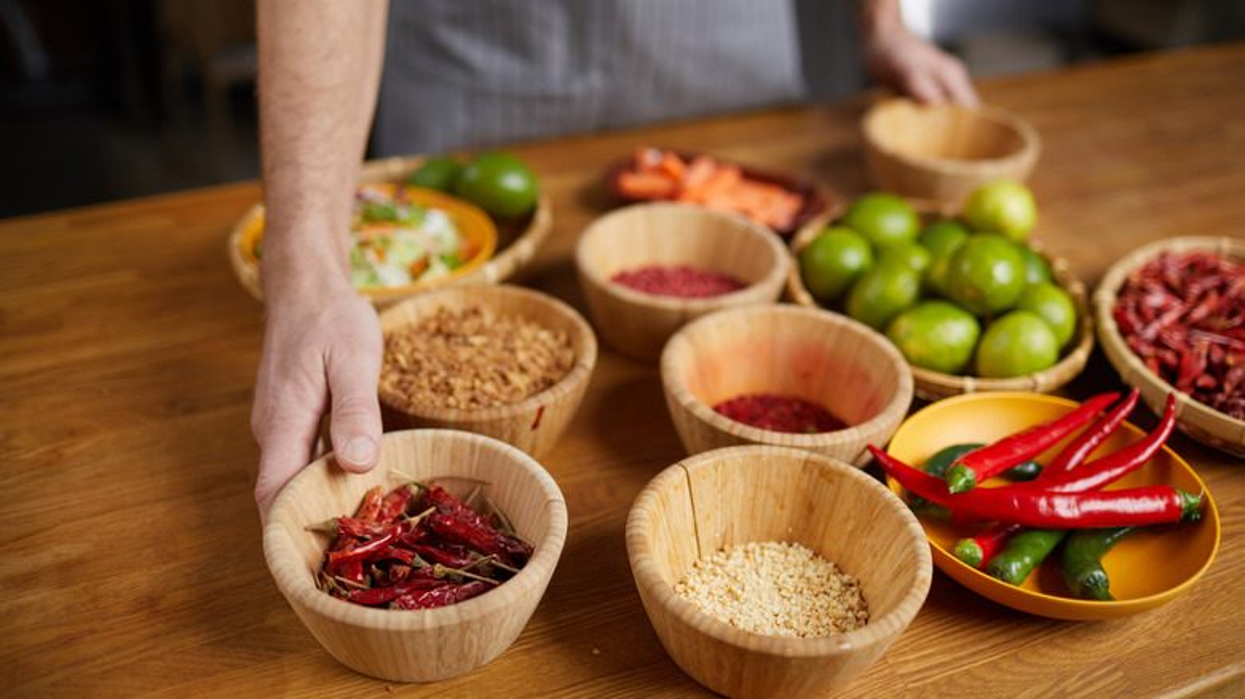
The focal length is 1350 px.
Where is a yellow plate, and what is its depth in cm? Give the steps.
Pixel: (1044, 589)
Opposite edges: (901, 426), (1194, 580)
Span in the image = √((1194 - 901)² + (580 - 426)²) = 331 px
Actual span ≈ 18.7 cm
Distance from the camera = focal length × actual span / span in the image = 1350 × 18.7 / 331 = 76.3 cm
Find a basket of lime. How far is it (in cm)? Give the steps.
Pixel: (953, 289)
Opposite edges: (797, 235), (1090, 340)
Span in the image = √((1090 - 797)² + (340 - 235)²) = 311 px
Actual span ≈ 20.8 cm
Distance from the camera = focal length × actual span / span in the image = 1350 × 20.8 / 311 = 90.3 cm
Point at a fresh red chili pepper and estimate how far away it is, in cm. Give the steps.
Pixel: (1051, 501)
Opposite edges: (878, 463), (1197, 514)
Span in the image = √((1197 - 878)² + (514 - 463)²) = 323 px
Actual span ≈ 17.9 cm
Distance from the camera = focal length × actual span / span in the image = 1350 × 17.9 / 323 = 74.8 cm
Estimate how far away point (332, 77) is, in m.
0.863
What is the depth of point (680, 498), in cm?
72.3
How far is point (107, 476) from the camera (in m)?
0.802
